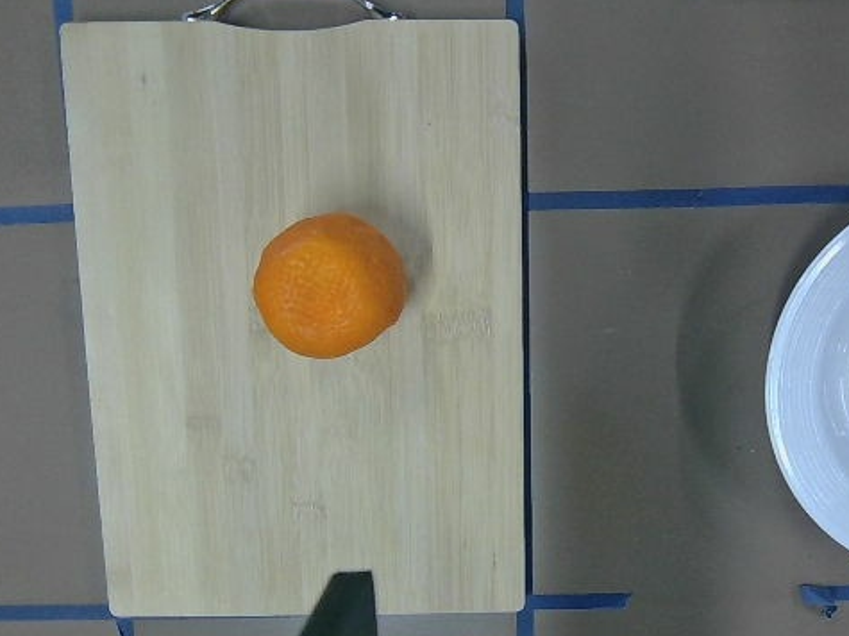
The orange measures three inches across.
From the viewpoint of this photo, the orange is fifteen inches away.
